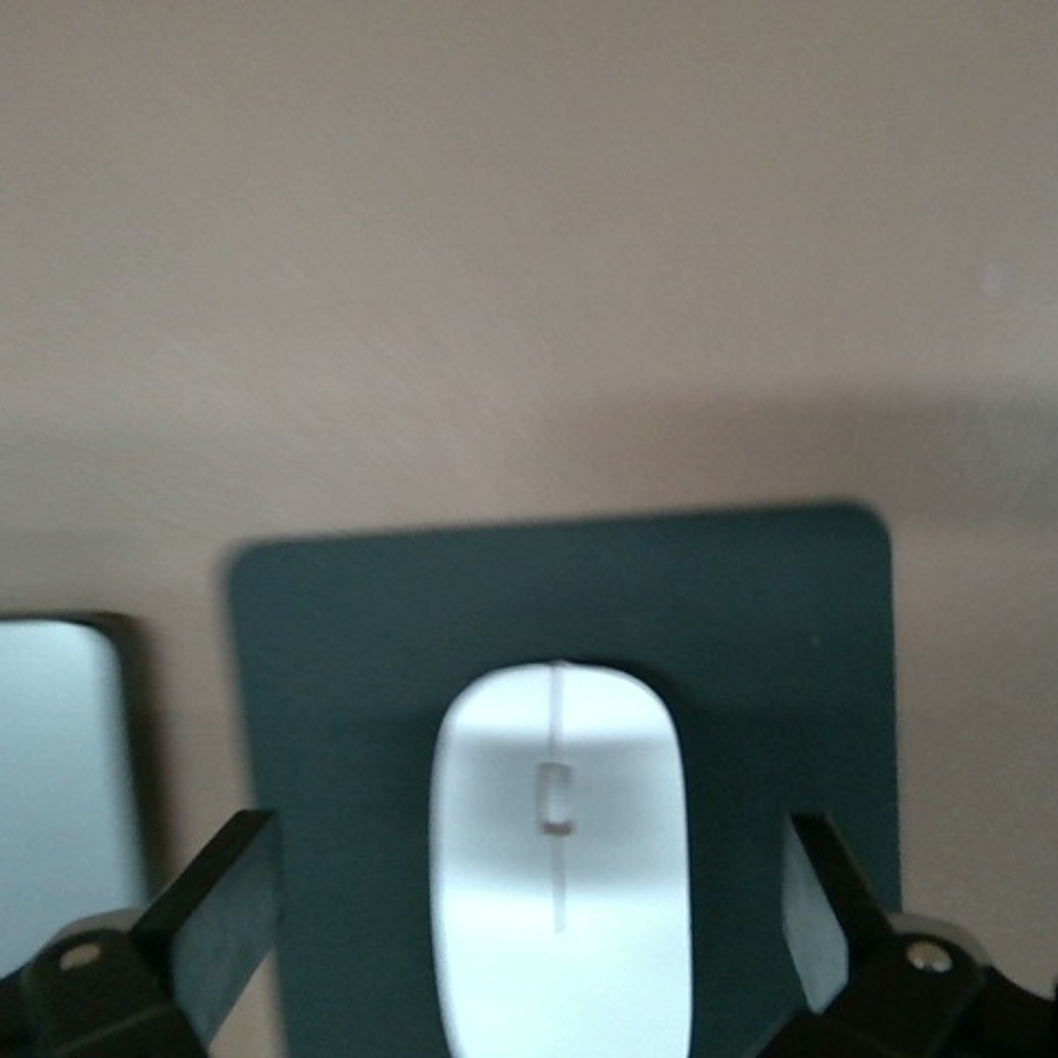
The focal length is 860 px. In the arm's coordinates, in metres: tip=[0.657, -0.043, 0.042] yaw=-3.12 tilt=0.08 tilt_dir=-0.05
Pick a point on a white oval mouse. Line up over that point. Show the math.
White oval mouse: pixel (556, 880)
Where the gripper would land: (552, 799)
Offset right in the image: about 0.001 m
Offset up in the image: about -0.020 m
Image right, in the arm's axes = (cos(yaw), sin(yaw)) = (cos(-3.12), sin(-3.12)) = (-1.000, -0.022)
Image up, in the arm's axes = (-sin(yaw), cos(yaw)) = (0.022, -1.000)
Move = offset right * image right + offset up * image up = 0.001 * (-1.000, -0.022) + (-0.020) * (0.022, -1.000) = (-0.001, 0.020) m
Goal = tip + move = (0.657, -0.043) + (-0.001, 0.020) = (0.656, -0.023) m
Distance to move = sqrt((-0.001)^2 + 0.020^2) = 0.02002 m
Lined up before moving (within 0.02 m)? 0.02002 >= 0.02, so no
